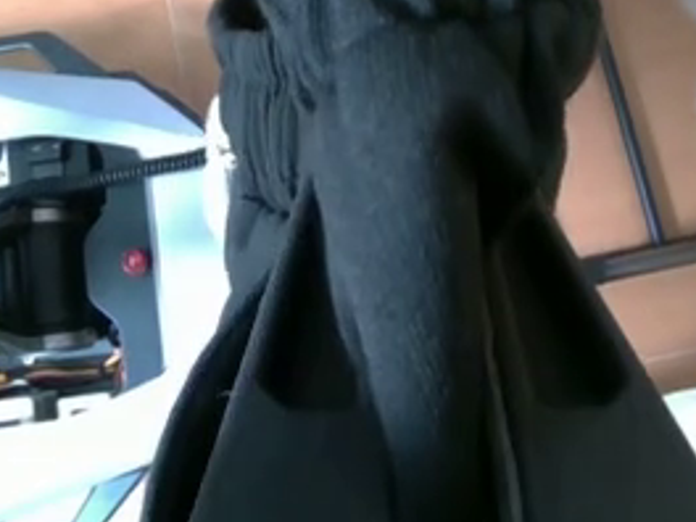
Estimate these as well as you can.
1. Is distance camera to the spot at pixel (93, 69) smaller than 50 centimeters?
No.
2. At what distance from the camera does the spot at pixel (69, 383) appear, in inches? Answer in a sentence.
The spot at pixel (69, 383) has a depth from the camera of 42 inches.
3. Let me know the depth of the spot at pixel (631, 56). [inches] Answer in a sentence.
From the lens, the spot at pixel (631, 56) is about 51 inches away.
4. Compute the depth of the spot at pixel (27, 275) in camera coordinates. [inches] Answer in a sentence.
The spot at pixel (27, 275) sits 42 inches from the camera.
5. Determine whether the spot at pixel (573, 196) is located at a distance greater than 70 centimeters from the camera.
Yes.
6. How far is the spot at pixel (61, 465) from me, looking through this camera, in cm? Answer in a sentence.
From where the picture was taken, the spot at pixel (61, 465) is about 103 centimeters away.
